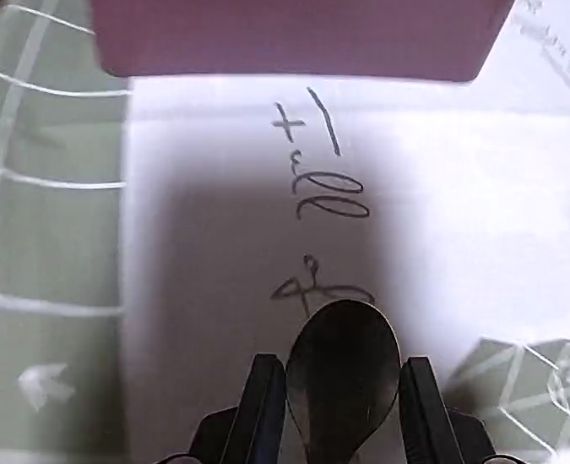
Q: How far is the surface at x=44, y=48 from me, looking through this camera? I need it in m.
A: 0.206 m
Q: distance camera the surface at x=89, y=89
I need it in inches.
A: 8.0 in
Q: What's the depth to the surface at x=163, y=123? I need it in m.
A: 0.199 m
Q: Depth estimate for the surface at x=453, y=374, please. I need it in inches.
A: 6.1 in
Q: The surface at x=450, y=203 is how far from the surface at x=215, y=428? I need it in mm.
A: 136 mm
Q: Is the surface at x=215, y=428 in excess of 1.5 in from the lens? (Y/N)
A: Y
